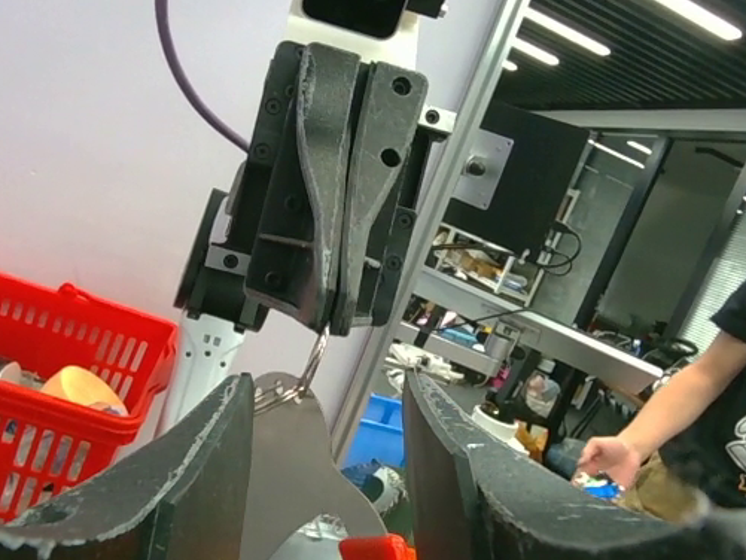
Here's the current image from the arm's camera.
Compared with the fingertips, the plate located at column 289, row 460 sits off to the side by 0.01 m to the left.
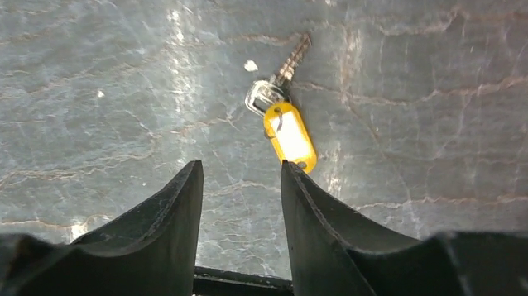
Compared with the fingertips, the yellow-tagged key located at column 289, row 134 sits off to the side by 0.03 m to the right.
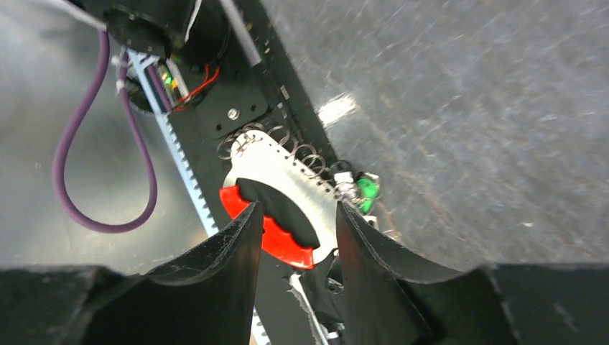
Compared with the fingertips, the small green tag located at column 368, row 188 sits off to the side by 0.06 m to the right.
